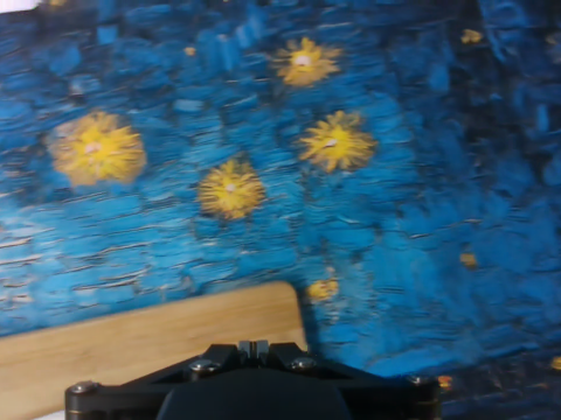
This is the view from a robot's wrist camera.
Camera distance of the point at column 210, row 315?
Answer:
401 mm
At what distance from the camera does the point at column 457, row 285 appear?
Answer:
441 mm
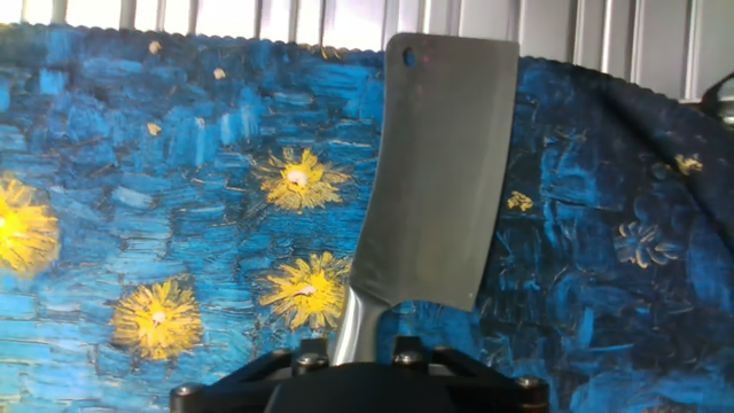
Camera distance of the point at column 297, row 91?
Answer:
323 mm
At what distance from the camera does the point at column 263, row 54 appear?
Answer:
321 mm
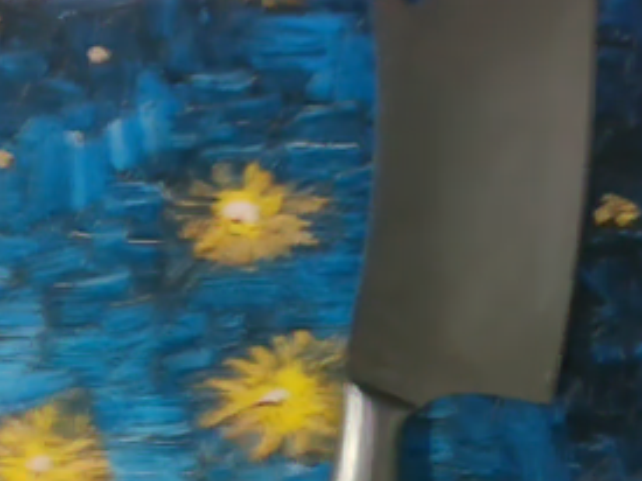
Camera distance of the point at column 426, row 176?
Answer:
400 mm
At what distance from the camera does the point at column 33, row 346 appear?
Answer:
377 mm
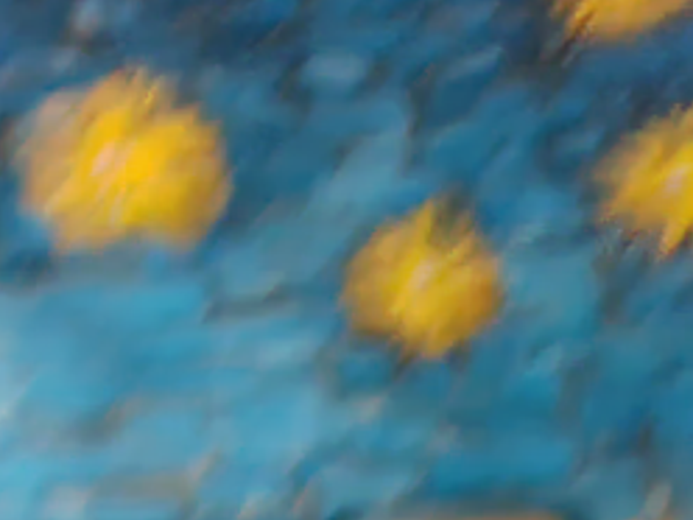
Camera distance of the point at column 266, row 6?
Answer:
424 mm
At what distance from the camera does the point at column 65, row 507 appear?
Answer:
405 mm
